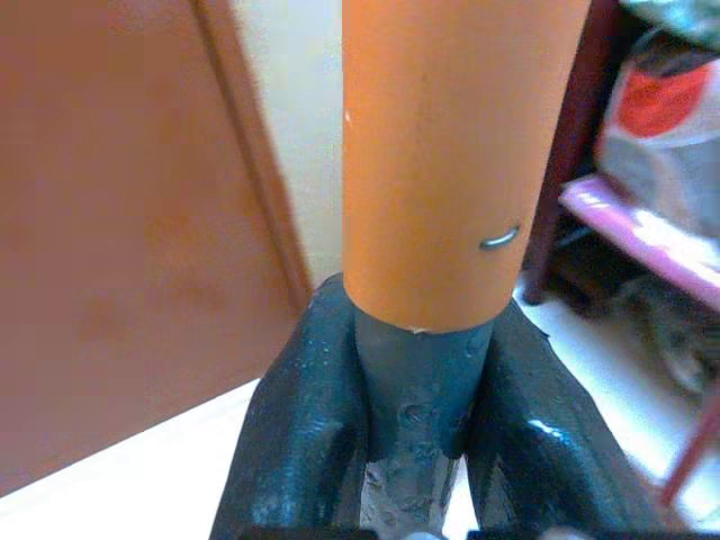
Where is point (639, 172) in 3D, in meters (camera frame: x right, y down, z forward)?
(0.411, -0.146, 0.682)

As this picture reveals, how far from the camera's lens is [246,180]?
2.259 feet

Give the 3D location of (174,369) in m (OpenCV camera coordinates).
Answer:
(-0.355, 0.186, 0.855)

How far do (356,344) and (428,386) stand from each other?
0.01 m

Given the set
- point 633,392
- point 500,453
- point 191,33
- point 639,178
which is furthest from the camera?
point 633,392

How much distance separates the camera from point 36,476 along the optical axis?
860mm

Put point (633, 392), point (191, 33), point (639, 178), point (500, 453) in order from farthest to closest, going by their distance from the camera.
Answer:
point (633, 392) → point (639, 178) → point (191, 33) → point (500, 453)

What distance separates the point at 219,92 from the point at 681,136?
24.19 inches

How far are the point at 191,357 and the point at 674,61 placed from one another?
2.919 feet

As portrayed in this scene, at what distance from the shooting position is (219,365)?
90.0cm

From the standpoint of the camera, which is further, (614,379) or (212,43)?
(614,379)

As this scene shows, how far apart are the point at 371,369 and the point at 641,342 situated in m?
1.01

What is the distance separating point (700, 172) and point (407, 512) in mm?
700

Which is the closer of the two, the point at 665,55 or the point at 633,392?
the point at 665,55

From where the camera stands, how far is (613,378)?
86.3cm

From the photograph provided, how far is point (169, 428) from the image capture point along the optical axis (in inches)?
35.61

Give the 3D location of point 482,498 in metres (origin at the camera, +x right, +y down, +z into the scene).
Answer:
(0.018, 0.034, 0.069)

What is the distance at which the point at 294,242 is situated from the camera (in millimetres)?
801

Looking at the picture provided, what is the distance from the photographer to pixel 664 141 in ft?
2.08

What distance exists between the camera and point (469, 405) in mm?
71

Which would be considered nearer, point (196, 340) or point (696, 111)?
point (696, 111)

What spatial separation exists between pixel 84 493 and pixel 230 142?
0.70 metres

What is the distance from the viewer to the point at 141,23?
0.51 m
